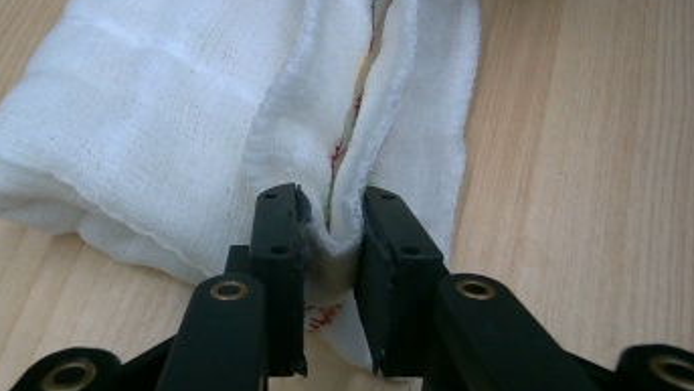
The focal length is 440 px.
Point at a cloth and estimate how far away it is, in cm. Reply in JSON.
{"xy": [195, 98], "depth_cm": 10.8}
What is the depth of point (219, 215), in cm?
10.1
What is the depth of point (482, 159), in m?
0.137
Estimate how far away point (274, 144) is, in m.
0.101
